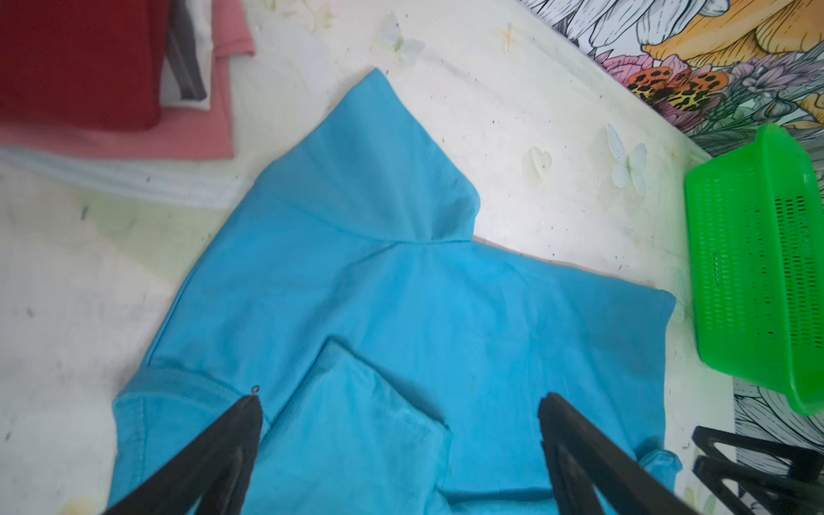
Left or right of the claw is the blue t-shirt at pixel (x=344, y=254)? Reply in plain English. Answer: The blue t-shirt? left.
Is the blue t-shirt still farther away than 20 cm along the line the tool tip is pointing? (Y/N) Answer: N
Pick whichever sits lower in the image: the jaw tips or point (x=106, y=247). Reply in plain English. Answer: In the image, the jaw tips appear lower than point (x=106, y=247).
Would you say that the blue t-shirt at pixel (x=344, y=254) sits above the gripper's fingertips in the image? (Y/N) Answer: Y.
